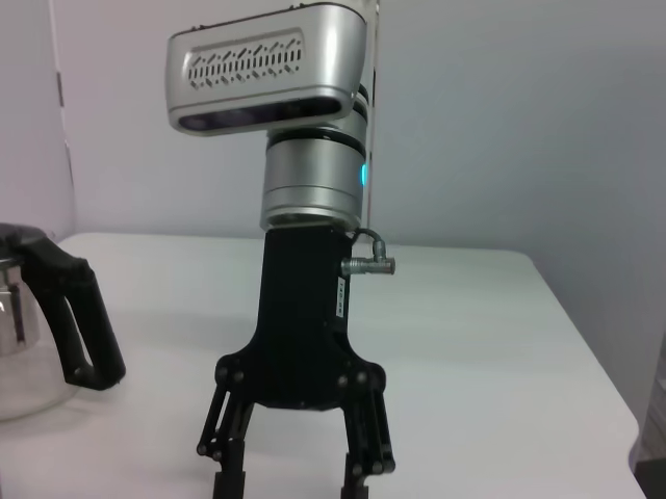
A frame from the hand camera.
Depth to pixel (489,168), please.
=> 81.1 centimetres
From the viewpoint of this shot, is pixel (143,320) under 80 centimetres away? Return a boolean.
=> true
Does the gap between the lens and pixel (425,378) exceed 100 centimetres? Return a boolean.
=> false
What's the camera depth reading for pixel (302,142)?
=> 31.4 centimetres
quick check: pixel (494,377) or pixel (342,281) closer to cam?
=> pixel (342,281)
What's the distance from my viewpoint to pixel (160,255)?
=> 77.4 centimetres
